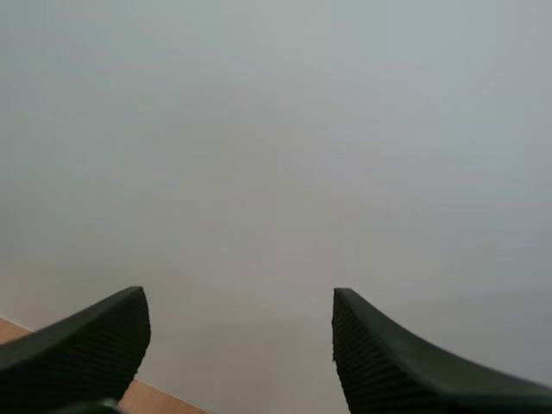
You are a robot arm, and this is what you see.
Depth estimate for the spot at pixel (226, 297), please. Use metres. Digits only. 0.464
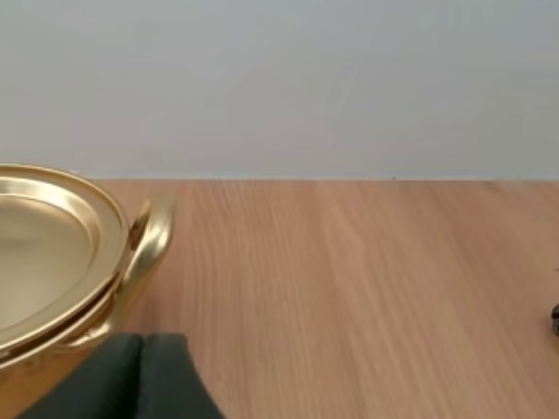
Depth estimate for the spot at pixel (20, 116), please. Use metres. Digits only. 0.470
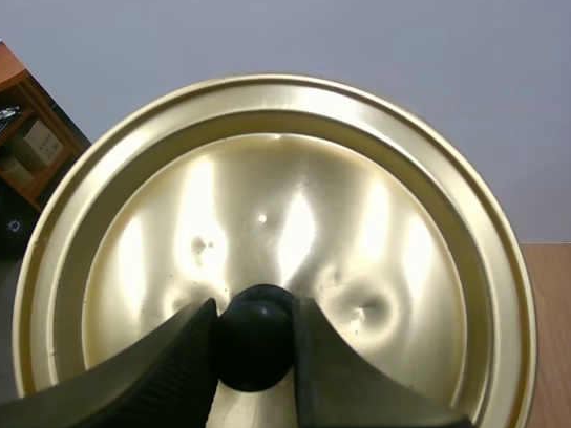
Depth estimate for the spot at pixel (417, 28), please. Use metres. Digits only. 0.347
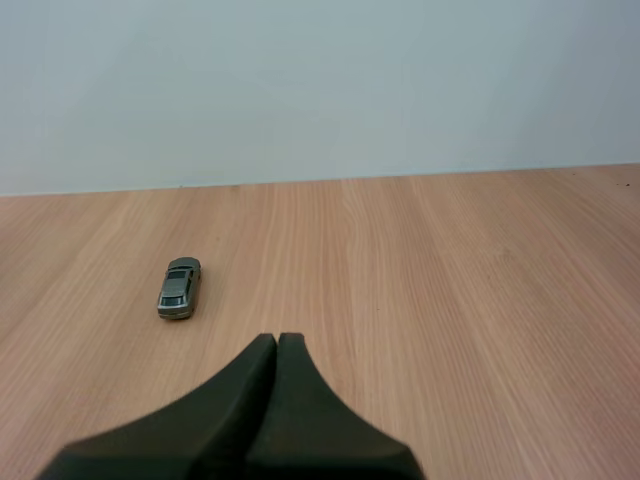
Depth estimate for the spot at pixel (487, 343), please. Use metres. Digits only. 0.270
